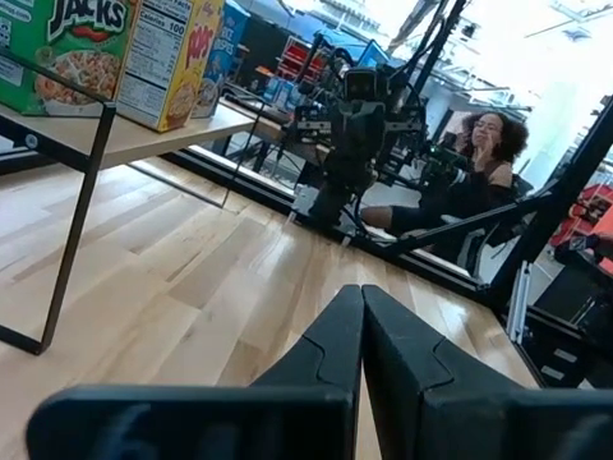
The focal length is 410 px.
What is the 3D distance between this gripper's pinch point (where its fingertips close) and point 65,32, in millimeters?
255

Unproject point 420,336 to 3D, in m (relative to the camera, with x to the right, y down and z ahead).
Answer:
(0.021, 0.019, 0.074)

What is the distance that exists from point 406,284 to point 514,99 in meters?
4.723

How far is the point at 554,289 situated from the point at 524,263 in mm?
3335

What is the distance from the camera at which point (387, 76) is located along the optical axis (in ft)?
2.064

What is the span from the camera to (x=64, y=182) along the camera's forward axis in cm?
52.7

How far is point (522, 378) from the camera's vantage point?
1.845ft

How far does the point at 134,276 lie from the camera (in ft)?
1.361

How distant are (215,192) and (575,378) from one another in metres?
0.781

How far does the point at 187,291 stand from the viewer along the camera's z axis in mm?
428

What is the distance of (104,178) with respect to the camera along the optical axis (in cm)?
58.7

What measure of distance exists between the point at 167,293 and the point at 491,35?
16.907 feet

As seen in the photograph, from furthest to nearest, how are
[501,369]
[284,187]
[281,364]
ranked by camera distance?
[284,187], [501,369], [281,364]

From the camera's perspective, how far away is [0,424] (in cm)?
23.9

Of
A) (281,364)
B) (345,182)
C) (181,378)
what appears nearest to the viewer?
(281,364)

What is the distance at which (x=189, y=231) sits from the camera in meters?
0.552

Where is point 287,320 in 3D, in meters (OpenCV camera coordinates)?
(-0.020, 0.099, 0.457)

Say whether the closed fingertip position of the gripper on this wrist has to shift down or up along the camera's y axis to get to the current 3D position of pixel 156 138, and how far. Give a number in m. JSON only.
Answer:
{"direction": "up", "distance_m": 0.092}

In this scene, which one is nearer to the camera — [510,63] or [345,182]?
[345,182]

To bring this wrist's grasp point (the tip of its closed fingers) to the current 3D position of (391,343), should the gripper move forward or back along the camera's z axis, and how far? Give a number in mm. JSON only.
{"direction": "back", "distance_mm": 35}

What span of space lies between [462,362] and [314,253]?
59.8cm

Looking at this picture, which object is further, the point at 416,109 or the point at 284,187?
the point at 284,187

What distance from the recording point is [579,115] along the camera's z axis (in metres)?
4.430

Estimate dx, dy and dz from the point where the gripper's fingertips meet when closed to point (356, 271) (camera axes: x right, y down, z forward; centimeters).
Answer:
(6.7, 4.8, 56.2)

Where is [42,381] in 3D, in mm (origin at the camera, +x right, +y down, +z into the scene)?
(-171, 98, 274)

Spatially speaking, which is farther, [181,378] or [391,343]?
[181,378]

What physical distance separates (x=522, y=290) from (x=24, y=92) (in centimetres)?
76.7
